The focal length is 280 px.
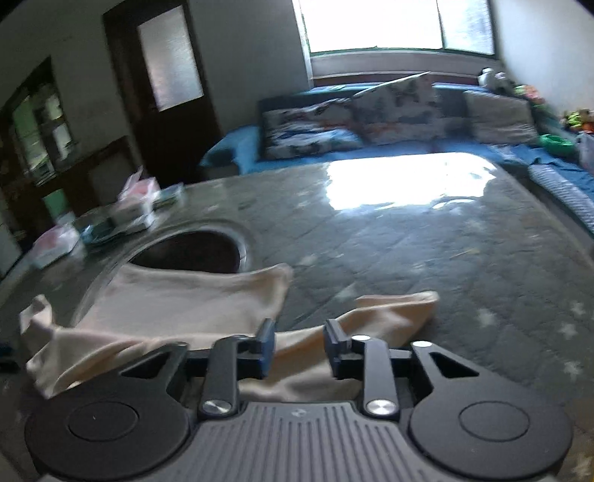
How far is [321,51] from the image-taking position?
89.94 inches

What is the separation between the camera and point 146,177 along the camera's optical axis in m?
2.410

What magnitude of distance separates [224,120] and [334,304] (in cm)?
217.6

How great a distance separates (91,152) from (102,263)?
2.211m

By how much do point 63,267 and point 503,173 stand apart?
95.1cm

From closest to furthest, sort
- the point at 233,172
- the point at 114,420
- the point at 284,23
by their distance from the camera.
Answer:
1. the point at 114,420
2. the point at 233,172
3. the point at 284,23

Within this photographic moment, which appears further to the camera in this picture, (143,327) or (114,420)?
(143,327)

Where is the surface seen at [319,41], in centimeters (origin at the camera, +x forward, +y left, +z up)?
(223.4, -21.1, 196.8)

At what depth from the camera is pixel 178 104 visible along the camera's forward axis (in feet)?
7.215

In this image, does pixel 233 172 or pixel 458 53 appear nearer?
pixel 233 172

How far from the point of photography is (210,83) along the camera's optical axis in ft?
6.278

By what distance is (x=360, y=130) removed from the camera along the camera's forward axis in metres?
1.788

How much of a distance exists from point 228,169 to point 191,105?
129.7 cm

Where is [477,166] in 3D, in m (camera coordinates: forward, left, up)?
(0.483, -0.374, 0.161)

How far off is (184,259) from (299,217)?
183 millimetres

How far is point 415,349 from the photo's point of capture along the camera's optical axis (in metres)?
0.080

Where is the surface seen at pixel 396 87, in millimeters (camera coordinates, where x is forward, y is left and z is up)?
(1634, -675, 1068)

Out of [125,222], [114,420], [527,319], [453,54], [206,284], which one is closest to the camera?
[114,420]

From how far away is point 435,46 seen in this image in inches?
82.22

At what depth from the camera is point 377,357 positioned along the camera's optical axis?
7.8 cm

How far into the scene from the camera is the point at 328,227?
385 millimetres

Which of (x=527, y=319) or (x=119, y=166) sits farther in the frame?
(x=119, y=166)

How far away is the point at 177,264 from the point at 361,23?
2.876 meters
